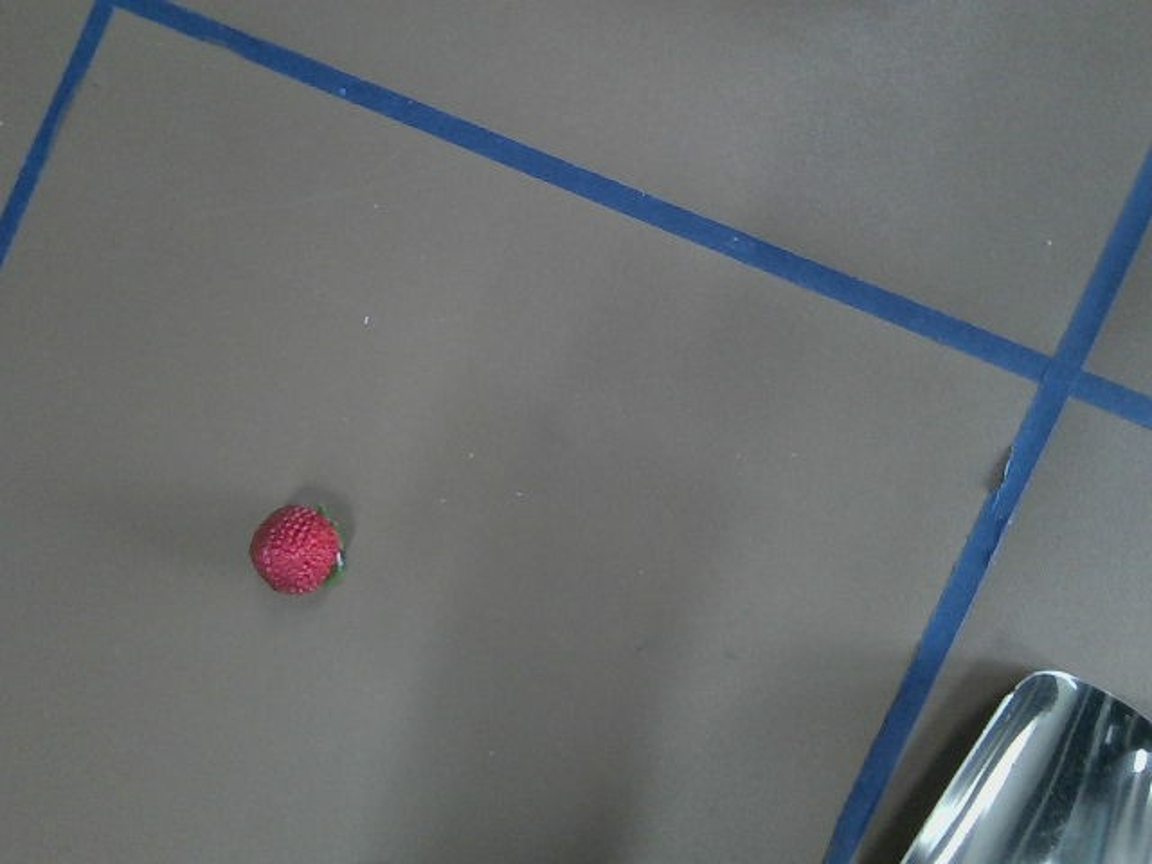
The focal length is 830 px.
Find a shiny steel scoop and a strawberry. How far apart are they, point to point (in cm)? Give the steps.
Shiny steel scoop: pixel (1053, 783), depth: about 27.5 cm
Strawberry: pixel (297, 549), depth: about 29.7 cm
Difference in the image plane: about 26.8 cm
Depth difference = 29.7 - 27.5 = 2.2 cm
Total distance = sqrt(difference in the image plane^2 + depth difference^2) = sqrt(26.8^2 + 2.2^2) = 26.9 cm
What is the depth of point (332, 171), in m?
0.325
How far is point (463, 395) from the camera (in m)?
0.315
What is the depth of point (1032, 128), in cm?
29.1
